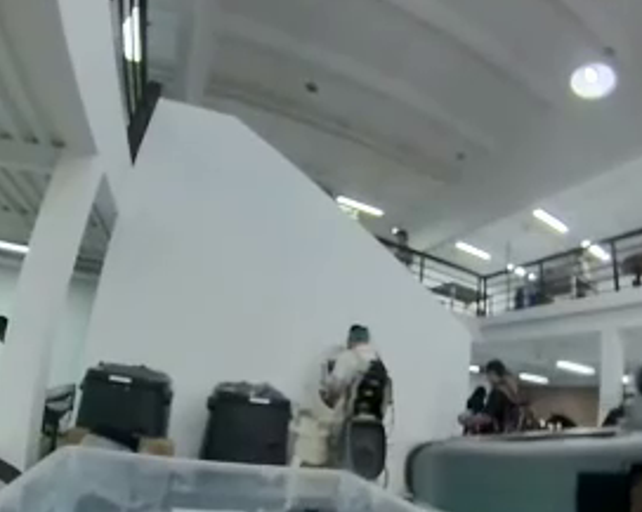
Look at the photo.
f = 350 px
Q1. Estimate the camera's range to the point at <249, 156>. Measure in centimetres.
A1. About 363.7 centimetres.

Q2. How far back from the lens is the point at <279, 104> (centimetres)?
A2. About 686.2 centimetres.

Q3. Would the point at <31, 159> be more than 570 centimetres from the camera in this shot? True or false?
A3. False.

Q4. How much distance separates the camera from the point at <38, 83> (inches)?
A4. About 73.1 inches.

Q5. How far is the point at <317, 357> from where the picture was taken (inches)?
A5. About 130.0 inches.

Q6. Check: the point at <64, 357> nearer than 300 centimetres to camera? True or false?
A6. False.

